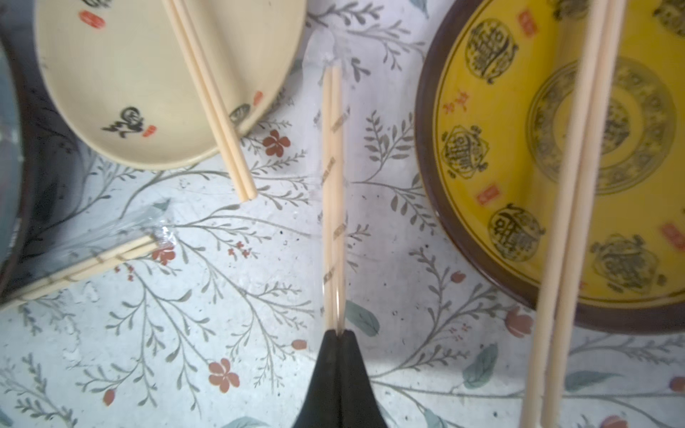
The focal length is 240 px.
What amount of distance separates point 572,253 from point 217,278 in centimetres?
16.4

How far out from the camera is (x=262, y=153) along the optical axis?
0.131m

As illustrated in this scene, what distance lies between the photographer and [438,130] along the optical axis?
0.355ft

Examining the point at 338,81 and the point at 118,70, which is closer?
the point at 338,81

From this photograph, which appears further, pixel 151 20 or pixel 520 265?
pixel 151 20

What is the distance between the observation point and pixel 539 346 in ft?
0.296

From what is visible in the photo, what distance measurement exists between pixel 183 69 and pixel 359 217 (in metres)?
0.127

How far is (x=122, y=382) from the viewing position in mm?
144

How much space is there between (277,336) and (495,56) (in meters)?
0.169

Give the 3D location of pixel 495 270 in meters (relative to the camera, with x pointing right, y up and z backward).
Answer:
(0.065, -0.024, -0.099)

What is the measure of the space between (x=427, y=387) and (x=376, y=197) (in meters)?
0.091

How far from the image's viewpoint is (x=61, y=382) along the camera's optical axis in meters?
0.151

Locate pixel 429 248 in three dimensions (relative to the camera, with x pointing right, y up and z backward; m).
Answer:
(0.045, -0.018, -0.119)

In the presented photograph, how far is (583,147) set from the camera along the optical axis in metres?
0.088

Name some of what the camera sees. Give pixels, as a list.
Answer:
- clear crinkly plastic sleeve [335,229]

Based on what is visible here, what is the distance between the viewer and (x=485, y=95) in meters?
0.112

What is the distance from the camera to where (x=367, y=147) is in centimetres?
12.3
